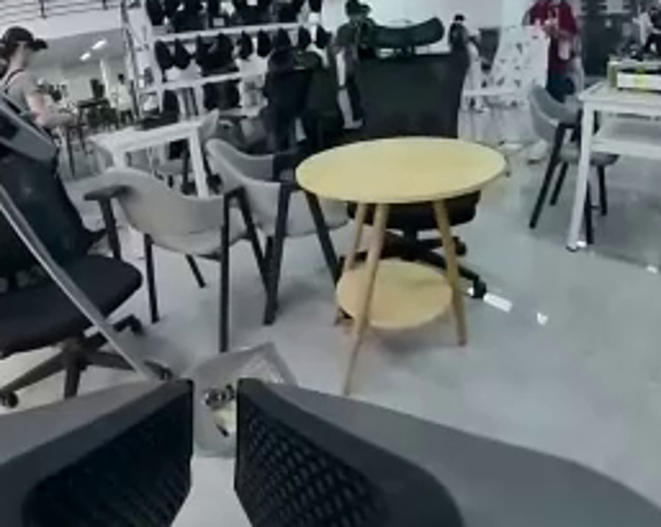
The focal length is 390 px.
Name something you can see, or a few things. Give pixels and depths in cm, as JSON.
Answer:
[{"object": "black office chair", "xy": [57, 304], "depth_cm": 102.1}]

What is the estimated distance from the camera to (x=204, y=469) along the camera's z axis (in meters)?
1.060

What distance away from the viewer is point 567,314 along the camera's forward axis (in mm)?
1591

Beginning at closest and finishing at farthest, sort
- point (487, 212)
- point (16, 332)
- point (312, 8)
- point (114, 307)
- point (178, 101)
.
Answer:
point (16, 332), point (114, 307), point (487, 212), point (178, 101), point (312, 8)

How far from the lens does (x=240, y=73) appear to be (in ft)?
10.461

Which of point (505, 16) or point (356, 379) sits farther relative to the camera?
point (505, 16)

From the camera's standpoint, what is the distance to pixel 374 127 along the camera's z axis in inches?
71.00

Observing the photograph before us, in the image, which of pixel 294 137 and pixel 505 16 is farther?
pixel 505 16

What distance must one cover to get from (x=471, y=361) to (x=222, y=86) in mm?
2898

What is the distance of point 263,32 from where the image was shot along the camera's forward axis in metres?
3.190

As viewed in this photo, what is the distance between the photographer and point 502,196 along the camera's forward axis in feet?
8.797

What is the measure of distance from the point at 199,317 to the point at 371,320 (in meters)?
0.859

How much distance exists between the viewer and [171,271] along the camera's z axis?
81.74 inches

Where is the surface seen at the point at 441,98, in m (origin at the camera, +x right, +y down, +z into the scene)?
(0.531, -0.724, 1.718)

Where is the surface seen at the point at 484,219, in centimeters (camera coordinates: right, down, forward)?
(93.5, -24.1, 239.5)

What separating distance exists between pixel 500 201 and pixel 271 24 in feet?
8.345

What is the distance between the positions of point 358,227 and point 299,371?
1.813 ft

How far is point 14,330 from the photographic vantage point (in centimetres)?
87.7
